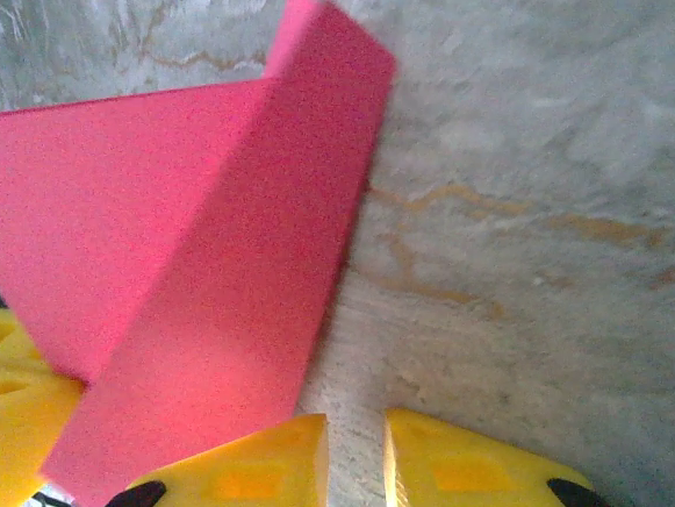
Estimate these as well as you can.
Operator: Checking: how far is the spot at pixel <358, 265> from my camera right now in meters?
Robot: I'd say 0.083 m.
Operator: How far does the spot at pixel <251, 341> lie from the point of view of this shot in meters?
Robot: Estimated at 0.087 m.
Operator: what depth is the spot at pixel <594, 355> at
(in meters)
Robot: Around 0.059 m.
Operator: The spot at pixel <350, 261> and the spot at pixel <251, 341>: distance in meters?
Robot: Approximately 0.024 m.
